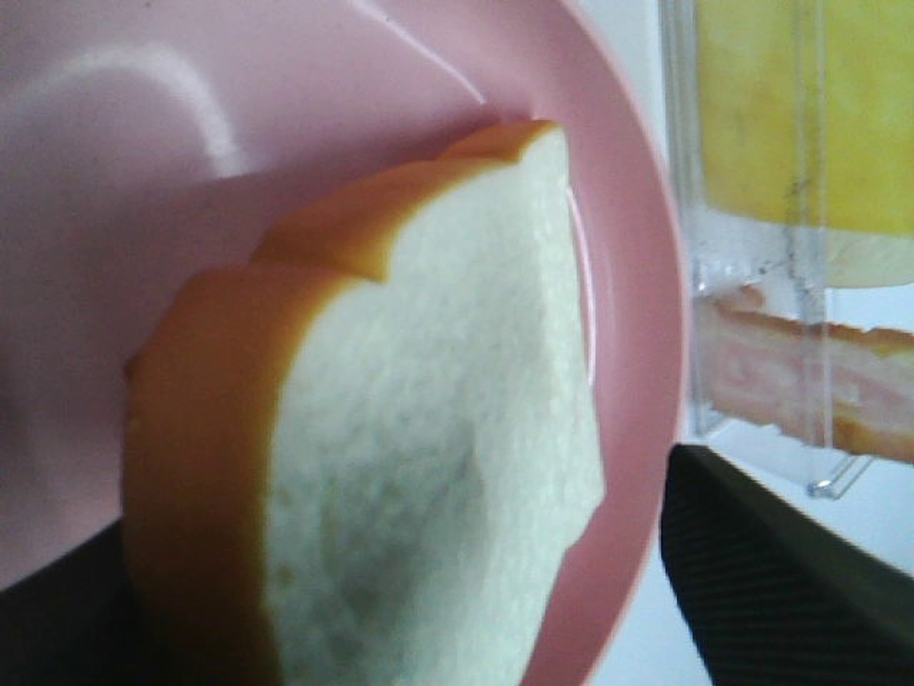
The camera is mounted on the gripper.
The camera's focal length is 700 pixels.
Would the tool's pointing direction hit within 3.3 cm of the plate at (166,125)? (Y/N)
N

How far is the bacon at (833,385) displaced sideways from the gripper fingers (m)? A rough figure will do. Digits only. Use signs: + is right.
+0.12

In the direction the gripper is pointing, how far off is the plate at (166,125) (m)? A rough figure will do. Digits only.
0.03

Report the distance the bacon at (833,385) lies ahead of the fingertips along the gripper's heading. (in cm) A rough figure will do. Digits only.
10

